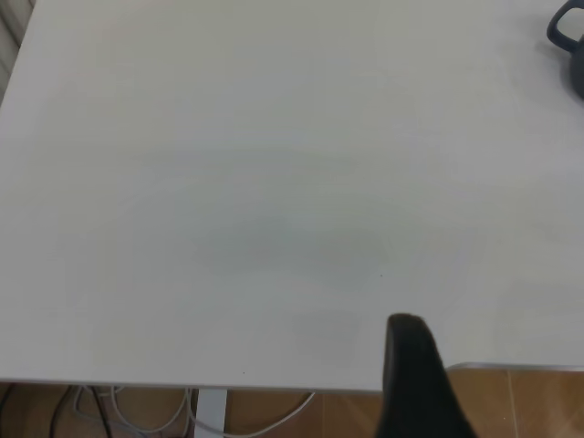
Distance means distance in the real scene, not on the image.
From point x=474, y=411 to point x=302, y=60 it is 1.222m.
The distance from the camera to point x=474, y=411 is 1.520m.
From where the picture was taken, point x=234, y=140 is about 0.581m away.
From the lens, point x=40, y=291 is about 0.515m away.
